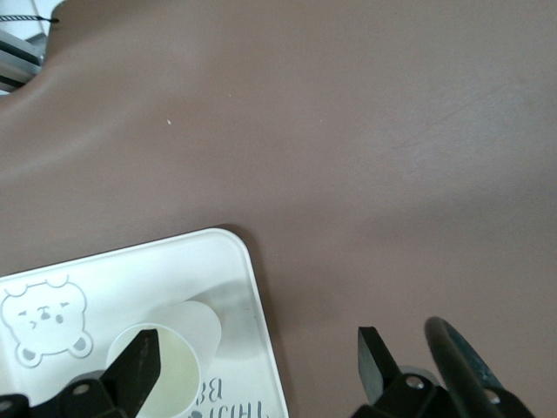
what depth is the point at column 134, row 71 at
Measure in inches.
Approx. 12.8in
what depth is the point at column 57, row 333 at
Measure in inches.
Approx. 14.0in
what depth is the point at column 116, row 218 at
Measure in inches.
Approx. 13.3in
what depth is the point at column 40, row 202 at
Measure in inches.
Approx. 13.7in
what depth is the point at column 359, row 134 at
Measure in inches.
Approx. 11.9in
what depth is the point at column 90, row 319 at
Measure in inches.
Approx. 13.7in
